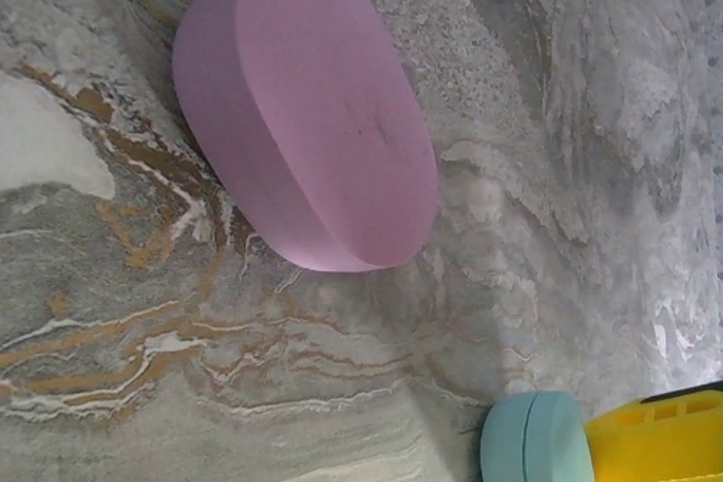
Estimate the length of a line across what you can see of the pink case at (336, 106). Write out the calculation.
Actual span: about 4.2 cm
Endpoints: (211, 164), (405, 75)
Span in the image = sqrt((405 - 211)^2 + (164 - 75)^2) = 213 px
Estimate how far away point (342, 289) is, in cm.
13.5
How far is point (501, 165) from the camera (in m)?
0.200
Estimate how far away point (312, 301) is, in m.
0.127
